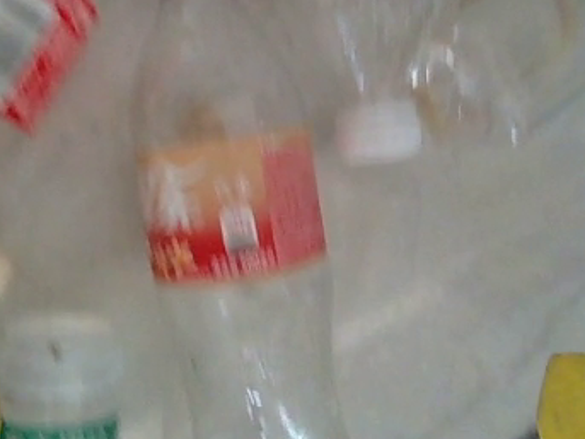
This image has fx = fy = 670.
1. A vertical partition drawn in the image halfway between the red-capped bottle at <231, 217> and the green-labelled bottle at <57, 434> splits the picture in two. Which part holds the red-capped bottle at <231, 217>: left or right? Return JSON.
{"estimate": "right"}
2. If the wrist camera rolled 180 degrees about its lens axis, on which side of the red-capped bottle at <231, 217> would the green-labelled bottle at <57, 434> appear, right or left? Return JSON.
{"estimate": "right"}
